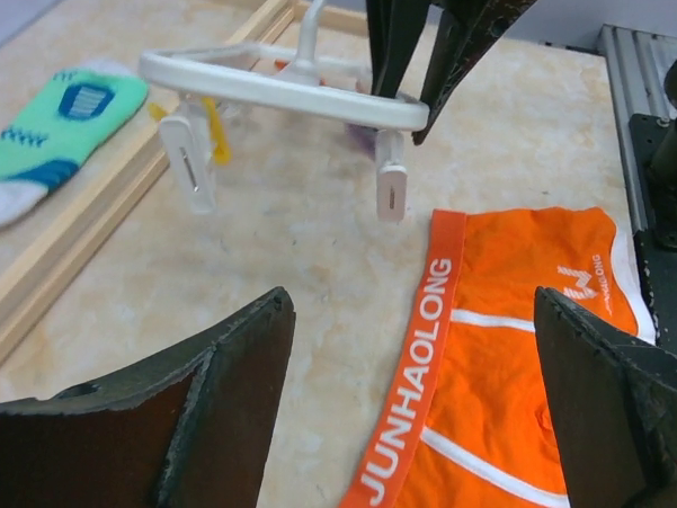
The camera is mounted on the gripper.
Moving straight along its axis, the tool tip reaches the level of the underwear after 19 millimetres.
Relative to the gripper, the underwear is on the right.
